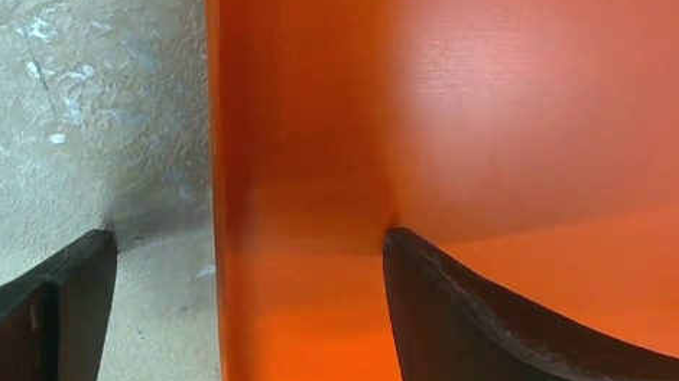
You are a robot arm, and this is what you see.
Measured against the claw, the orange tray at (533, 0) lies right.
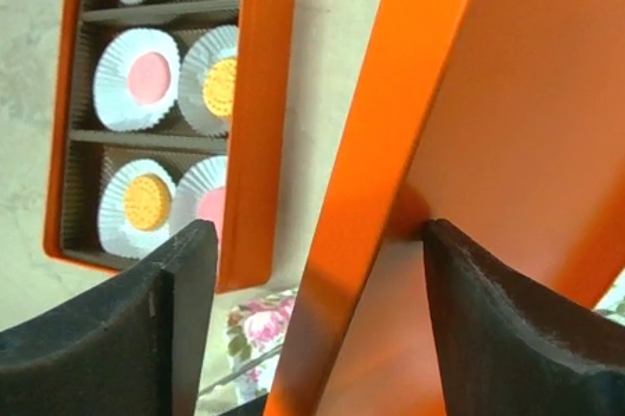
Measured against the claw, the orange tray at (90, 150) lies left.
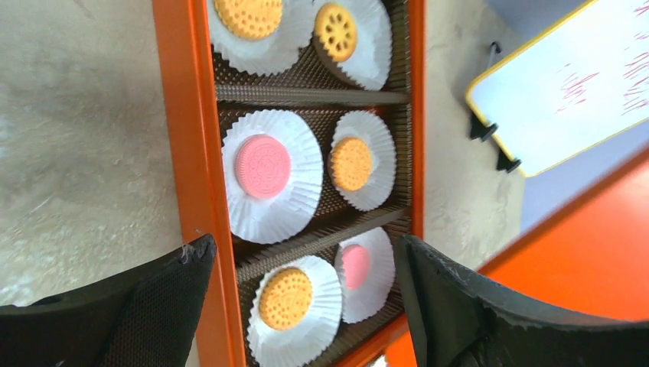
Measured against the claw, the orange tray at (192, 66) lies left.
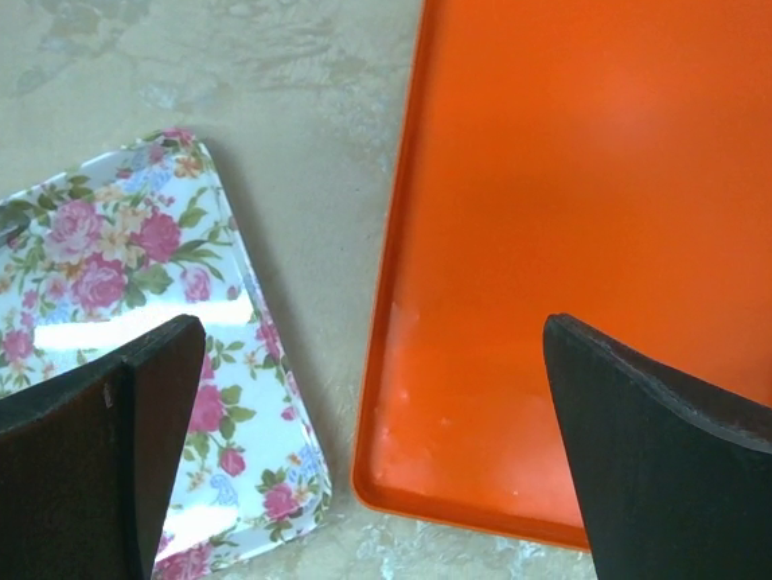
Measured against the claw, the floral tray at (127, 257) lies left.
